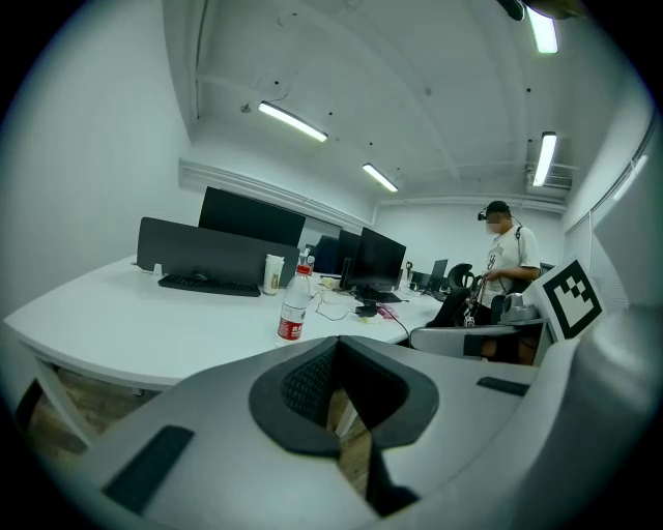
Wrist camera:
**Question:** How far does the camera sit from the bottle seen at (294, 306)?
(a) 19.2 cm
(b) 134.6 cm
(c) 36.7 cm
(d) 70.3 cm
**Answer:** c

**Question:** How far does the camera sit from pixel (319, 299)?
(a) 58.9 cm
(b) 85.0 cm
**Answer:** b

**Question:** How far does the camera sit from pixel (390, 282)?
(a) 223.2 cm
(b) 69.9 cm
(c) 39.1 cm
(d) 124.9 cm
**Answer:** d

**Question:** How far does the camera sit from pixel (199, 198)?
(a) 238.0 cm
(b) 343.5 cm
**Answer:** a

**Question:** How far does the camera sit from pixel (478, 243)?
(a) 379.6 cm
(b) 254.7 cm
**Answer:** b

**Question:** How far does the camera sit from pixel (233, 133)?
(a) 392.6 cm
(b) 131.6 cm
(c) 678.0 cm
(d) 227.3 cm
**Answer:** d

